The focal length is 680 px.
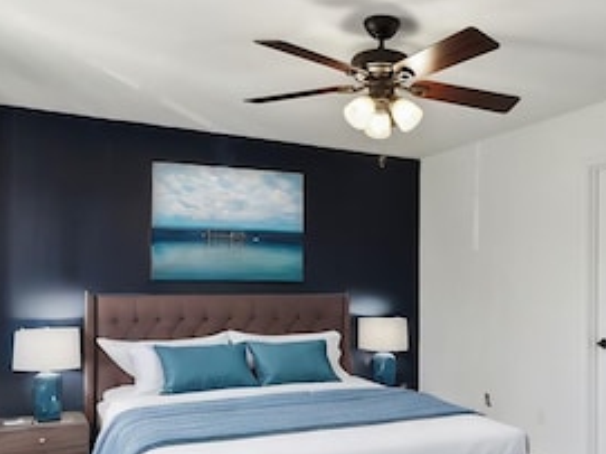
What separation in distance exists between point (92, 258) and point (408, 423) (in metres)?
2.65

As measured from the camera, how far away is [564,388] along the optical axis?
4.29 meters

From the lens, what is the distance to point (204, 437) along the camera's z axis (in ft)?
9.77

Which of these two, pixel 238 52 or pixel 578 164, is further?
pixel 578 164

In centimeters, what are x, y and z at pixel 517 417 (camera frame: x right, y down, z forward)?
(160, 141, 473)

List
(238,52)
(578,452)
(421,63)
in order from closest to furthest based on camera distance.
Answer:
(421,63) → (238,52) → (578,452)

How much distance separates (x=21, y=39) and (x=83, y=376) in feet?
7.36

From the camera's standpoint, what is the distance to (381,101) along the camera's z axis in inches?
114

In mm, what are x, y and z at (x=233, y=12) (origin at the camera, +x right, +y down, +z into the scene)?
(-260, -883, 3025)

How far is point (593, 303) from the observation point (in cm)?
414

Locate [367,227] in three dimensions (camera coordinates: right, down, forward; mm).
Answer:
(573, 8, 5754)

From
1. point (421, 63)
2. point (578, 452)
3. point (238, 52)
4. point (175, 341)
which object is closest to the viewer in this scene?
point (421, 63)

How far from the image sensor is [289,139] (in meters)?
5.41

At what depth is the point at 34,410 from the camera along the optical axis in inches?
175

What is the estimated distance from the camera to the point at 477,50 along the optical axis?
2488 mm

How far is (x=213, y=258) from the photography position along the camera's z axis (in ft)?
17.1

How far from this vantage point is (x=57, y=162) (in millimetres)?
4934

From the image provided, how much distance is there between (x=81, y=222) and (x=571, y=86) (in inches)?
130

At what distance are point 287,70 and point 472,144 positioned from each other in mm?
2178

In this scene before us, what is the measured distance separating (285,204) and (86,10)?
252 centimetres

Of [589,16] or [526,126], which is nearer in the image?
[589,16]

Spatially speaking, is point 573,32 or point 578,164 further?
point 578,164

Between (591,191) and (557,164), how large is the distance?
0.37 meters
